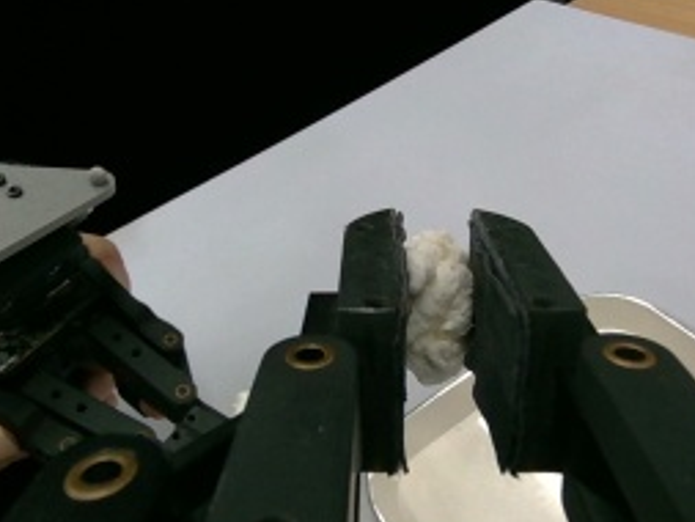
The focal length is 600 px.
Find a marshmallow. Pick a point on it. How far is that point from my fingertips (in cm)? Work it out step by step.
Where the fingertips would meet: pixel (430, 268), depth ≈ 11.2 cm
Marshmallow: pixel (435, 300), depth ≈ 9.4 cm
Ahead = object depth - fingertip depth = 9.4 - 11.2 = -1.8 cm
Right of the fingertips ≈ -0.1 cm
Down from the fingertips ≈ 0.4 cm
Straight-line distance = sqrt(ahead^2 + right^2 + down^2) = sqrt((-1.8)^2 + (-0.1)^2 + 0.4^2) = 1.8 cm
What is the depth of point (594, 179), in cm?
37.3
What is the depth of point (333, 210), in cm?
43.7
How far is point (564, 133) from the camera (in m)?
0.419
